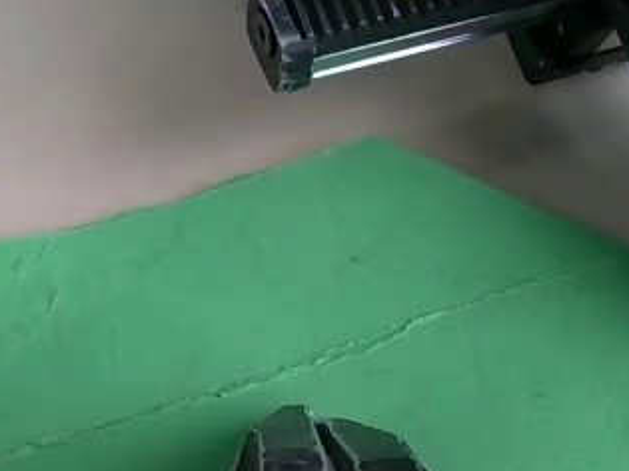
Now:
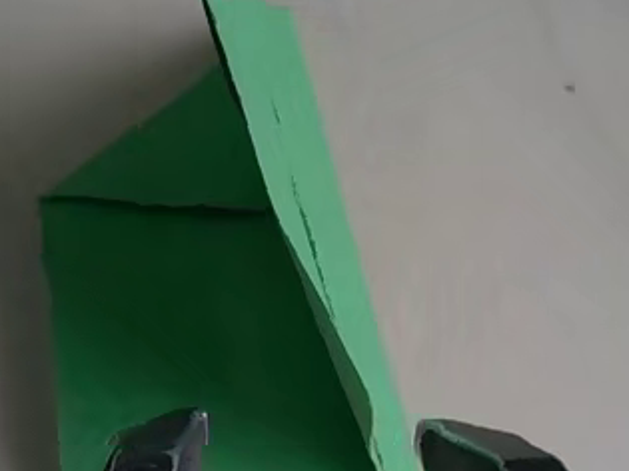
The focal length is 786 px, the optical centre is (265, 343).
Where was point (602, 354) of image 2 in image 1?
out of view
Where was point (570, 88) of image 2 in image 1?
out of view
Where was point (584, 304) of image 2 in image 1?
out of view
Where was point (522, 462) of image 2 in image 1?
on the gripper
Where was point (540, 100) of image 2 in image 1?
out of view
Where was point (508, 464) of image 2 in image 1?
on the gripper
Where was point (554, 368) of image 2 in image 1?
out of view
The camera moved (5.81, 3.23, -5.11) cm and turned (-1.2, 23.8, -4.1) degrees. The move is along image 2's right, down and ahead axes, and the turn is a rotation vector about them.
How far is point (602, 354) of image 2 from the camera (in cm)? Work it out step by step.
Match in image 1: out of view, so can't triangulate
Depth ≈ 17.7 cm
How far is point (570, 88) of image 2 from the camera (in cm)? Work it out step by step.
Match in image 1: out of view, so can't triangulate
Depth ≈ 22.2 cm
